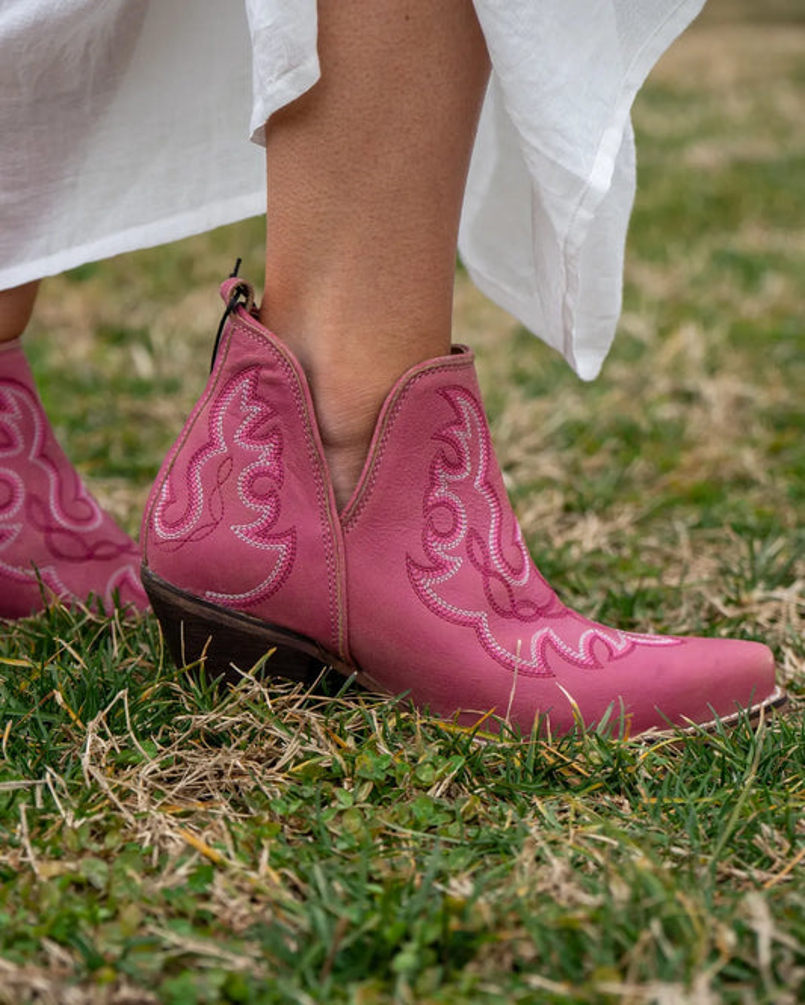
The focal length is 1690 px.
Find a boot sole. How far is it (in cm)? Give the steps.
Position in the image: (301, 652)
Edge pixels: (160, 625), (781, 706)
Apparent size = √((781 - 160)² + (706 - 625)²) = 626 px
Actual size ≈ 28.0 cm
Distance = focal length × actual size / apparent size = 1690 × 28.0 / 626 = 75.6 cm
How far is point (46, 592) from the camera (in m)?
0.842
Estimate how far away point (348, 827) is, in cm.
69.1
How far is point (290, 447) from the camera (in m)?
0.743
